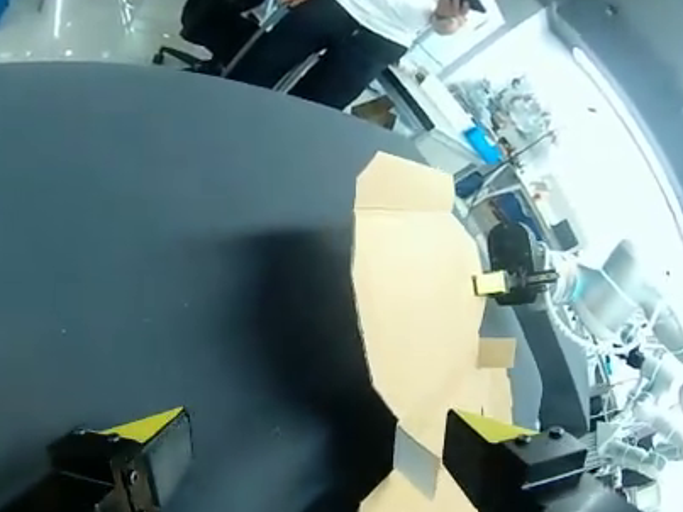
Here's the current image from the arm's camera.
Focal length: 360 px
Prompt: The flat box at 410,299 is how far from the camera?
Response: 28.1 centimetres

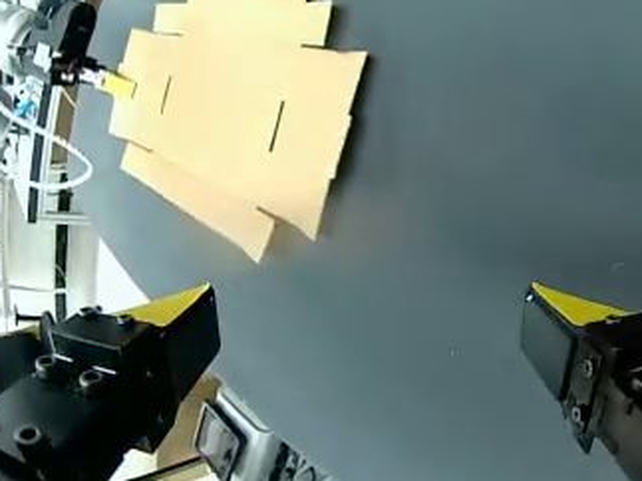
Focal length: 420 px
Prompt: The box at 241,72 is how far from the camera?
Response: 36.4 centimetres

